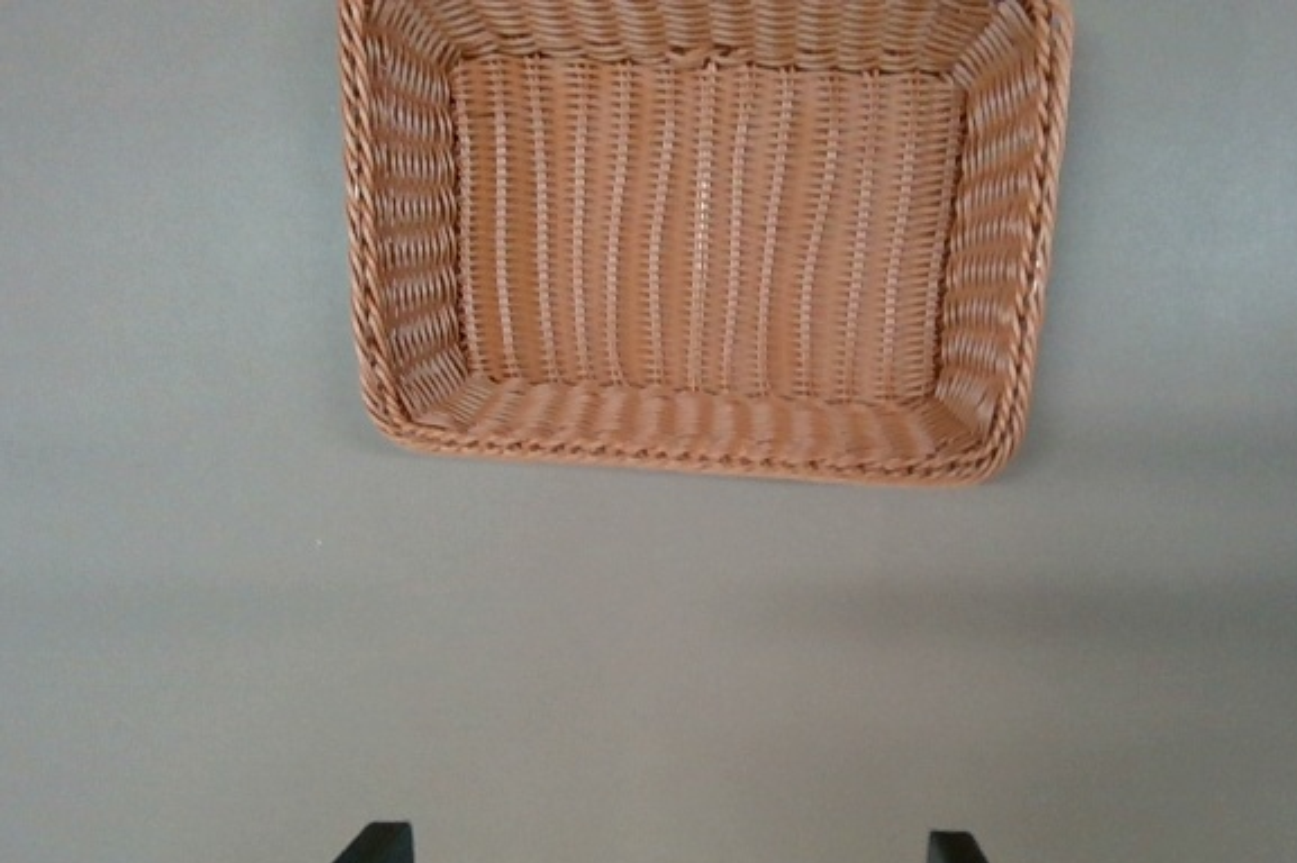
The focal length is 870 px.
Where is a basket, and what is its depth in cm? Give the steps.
Pixel: (700, 439)
Edges: (349, 241), (1050, 241)
Size in the image = 1050 - 349 = 701 px
Physical size ≈ 34.5 cm
Depth = focal length × physical size / size in the image = 870 × 34.5 / 701 = 42.8 cm
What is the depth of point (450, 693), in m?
0.557
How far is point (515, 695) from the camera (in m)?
0.555
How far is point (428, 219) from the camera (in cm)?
46.9
